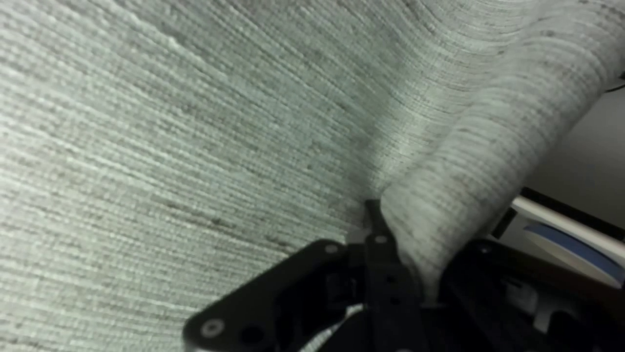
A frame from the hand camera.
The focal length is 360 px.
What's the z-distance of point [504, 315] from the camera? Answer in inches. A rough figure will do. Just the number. 3
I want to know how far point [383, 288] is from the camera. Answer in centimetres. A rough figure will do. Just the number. 9
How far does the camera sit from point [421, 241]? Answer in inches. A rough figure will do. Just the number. 5
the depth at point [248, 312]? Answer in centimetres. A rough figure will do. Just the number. 9
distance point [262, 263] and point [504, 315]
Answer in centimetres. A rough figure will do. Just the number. 10
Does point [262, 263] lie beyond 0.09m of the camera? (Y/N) Y
